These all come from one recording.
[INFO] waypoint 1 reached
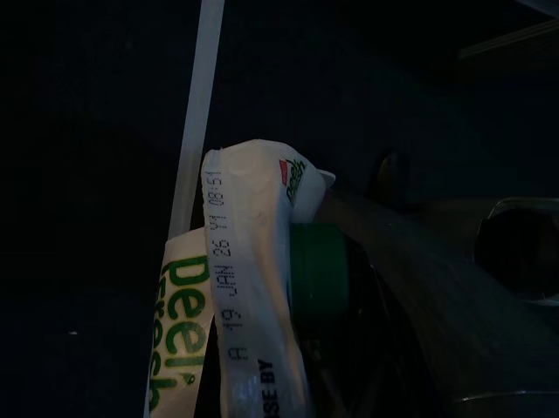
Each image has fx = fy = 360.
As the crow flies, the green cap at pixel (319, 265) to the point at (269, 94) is 21 inches.
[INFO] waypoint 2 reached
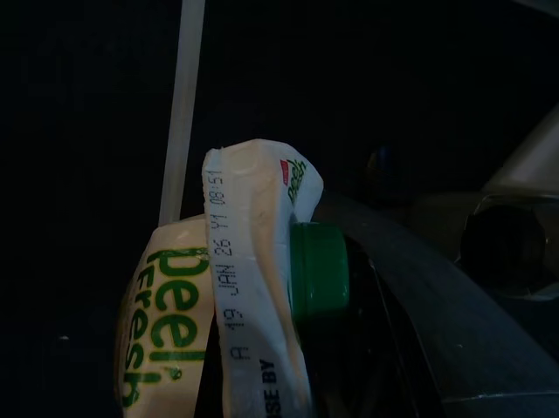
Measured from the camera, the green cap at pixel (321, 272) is 3 inches away.
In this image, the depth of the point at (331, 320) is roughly 3 inches.
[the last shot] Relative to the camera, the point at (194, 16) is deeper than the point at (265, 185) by 18 inches.
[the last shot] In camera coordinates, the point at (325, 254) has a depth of 3 inches.
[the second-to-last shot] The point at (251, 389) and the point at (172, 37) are 22 inches apart.
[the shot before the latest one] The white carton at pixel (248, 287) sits 3 inches from the camera.
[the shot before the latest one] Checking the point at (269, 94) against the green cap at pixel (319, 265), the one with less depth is the green cap at pixel (319, 265).
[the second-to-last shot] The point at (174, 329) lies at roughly 4 inches from the camera.
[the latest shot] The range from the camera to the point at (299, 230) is 3 inches.
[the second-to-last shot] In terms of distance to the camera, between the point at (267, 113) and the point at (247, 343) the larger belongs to the point at (267, 113).
